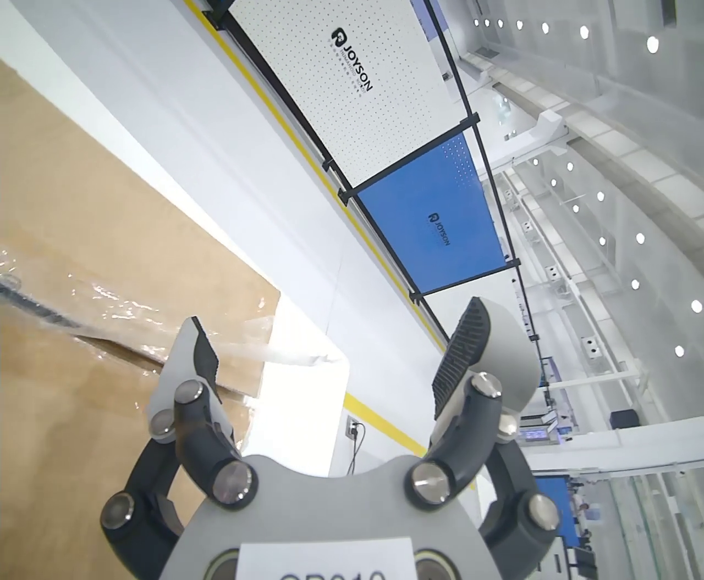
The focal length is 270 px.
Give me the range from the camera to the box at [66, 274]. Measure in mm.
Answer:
It's about 141mm away.
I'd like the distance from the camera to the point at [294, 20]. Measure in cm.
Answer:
I'd say 159.2cm.
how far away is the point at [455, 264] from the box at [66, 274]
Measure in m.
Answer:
Around 3.071m, point to point.
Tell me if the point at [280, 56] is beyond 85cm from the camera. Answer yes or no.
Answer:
yes
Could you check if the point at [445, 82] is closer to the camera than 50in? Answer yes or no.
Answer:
no
